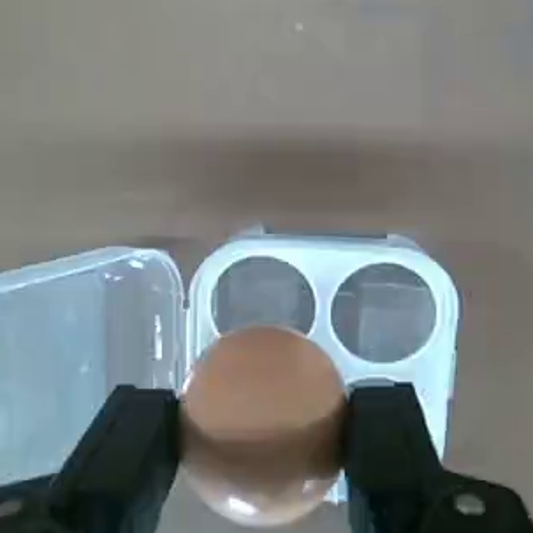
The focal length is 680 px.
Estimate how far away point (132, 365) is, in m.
0.264
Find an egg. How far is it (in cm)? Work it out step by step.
Position in the image: (264, 393)
Endpoints: (251, 525), (270, 326)
Span in pixels = √((270 - 251)² + (525 - 326)²) = 200 px
Real span ≈ 3.7 cm
Depth = focal length · real span / span in pixels = 680 · 3.7 / 200 = 12.6 cm
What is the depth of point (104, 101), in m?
0.280
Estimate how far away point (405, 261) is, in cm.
25.8
